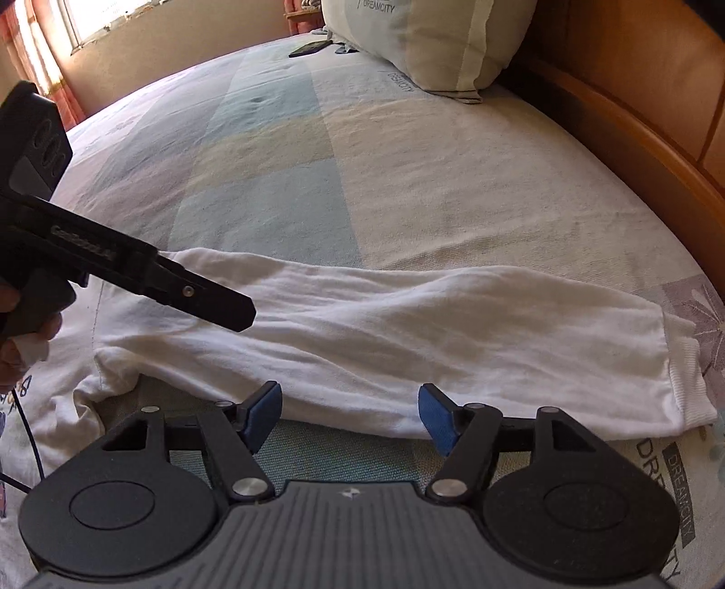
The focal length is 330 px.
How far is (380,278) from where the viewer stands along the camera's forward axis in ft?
0.724

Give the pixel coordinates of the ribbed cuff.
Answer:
(689, 376)

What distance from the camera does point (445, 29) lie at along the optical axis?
1.038 feet

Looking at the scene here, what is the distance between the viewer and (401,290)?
215 mm

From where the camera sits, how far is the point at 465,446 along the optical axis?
0.072 meters

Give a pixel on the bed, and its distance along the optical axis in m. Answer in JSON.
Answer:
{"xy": [408, 181], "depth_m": 0.283}

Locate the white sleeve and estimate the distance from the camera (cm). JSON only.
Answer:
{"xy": [408, 335], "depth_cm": 19.0}

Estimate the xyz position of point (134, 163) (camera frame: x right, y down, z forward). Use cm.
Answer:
(-33.7, -23.1, 41.2)

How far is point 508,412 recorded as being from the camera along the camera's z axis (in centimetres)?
15.4

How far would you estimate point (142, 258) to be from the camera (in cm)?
12.8

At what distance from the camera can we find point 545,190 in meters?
0.258

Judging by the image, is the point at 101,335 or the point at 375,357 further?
the point at 101,335

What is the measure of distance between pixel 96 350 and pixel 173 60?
2.358m

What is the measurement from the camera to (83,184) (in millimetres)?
428

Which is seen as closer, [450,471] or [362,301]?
[450,471]

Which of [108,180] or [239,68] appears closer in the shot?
[108,180]

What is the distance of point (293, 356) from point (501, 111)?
16.07 inches

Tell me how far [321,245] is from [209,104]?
487 millimetres

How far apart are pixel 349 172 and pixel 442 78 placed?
24.3cm

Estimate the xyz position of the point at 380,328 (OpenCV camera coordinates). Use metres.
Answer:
(0.017, 0.010, 0.196)
